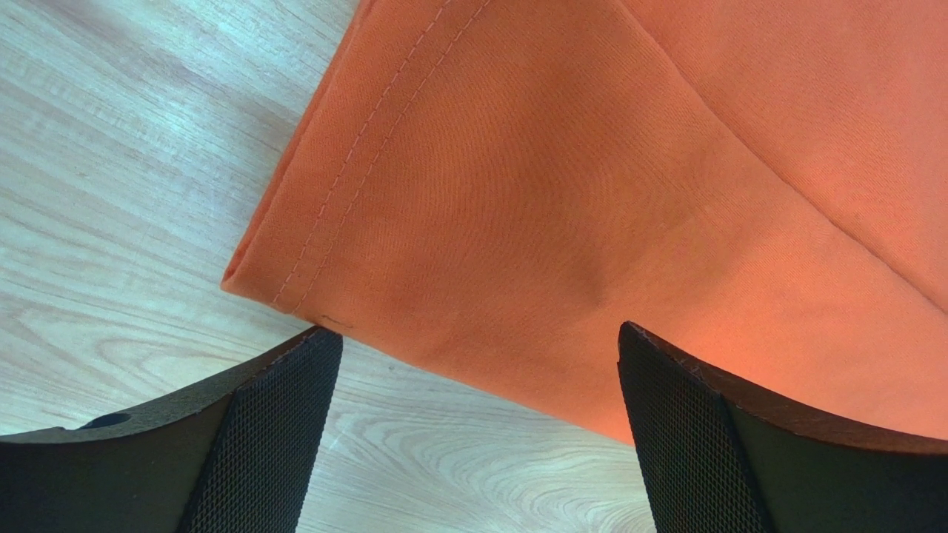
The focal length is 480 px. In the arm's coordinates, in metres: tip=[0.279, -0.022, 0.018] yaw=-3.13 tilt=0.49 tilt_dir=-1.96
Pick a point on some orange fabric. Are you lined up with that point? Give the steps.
Orange fabric: pixel (578, 165)
Where the gripper would land: (473, 318)
Gap right in the picture ≈ 0.032 m
Gap up in the picture ≈ 0.049 m
Picture right, in the arm's axes = (cos(yaw), sin(yaw)) = (cos(-3.13), sin(-3.13)) = (-1.000, -0.012)
Picture up, in the arm's axes = (-sin(yaw), cos(yaw)) = (0.012, -1.000)
Move = gap right * picture right + gap up * picture up = 0.032 * (-1.000, -0.012) + 0.049 * (0.012, -1.000) = (-0.031, -0.049) m
Goal = tip + move = (0.279, -0.022) + (-0.031, -0.049) = (0.248, -0.071) m
Distance to move = sqrt((-0.031)^2 + (-0.049)^2) = 0.058 m
Lined up (within 0.02 m)? 0.058 >= 0.02, so no
